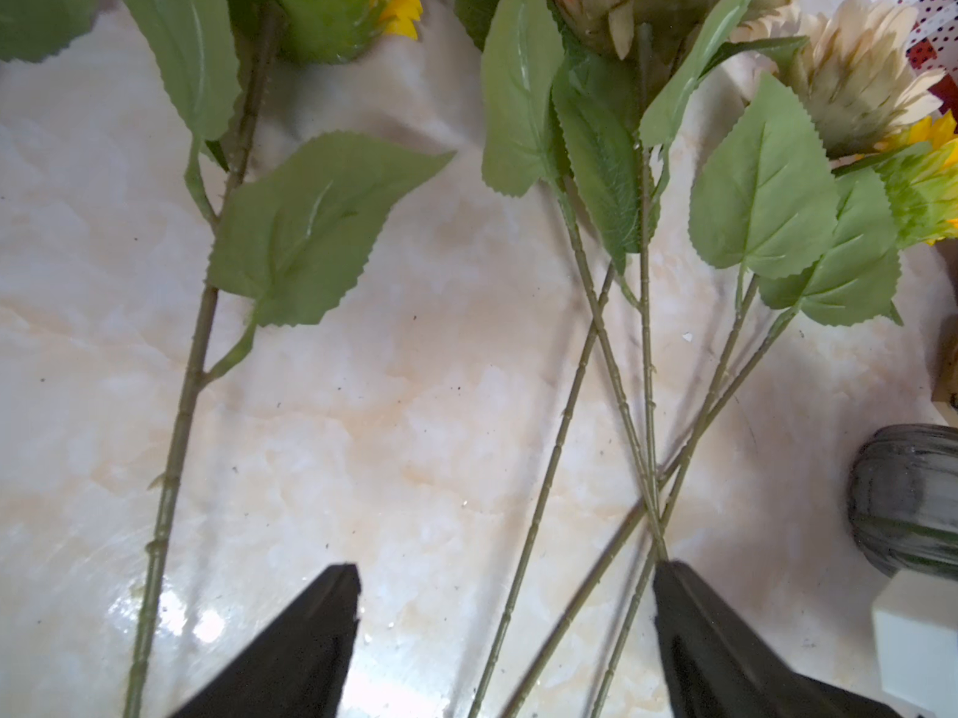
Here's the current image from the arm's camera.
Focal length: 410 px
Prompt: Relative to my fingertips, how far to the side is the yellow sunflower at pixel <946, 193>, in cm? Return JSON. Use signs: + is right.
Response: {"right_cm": 25.7}

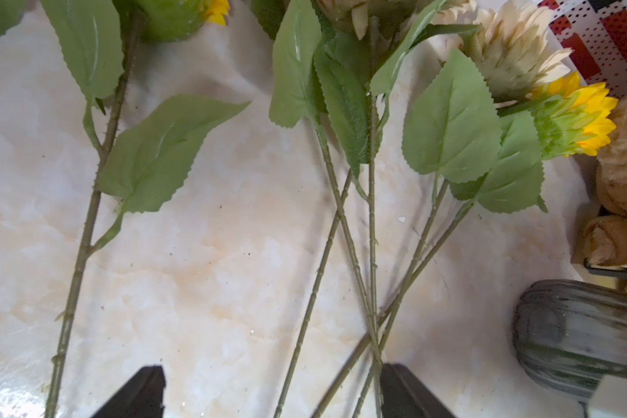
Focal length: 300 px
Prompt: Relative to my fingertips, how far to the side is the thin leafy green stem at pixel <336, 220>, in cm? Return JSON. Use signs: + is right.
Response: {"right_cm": 5.1}

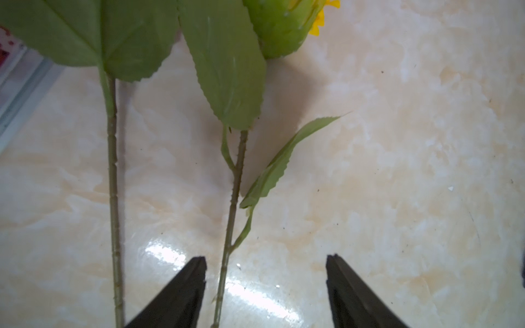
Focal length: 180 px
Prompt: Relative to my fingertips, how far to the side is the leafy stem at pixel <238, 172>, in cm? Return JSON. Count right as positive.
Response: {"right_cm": -2.1}

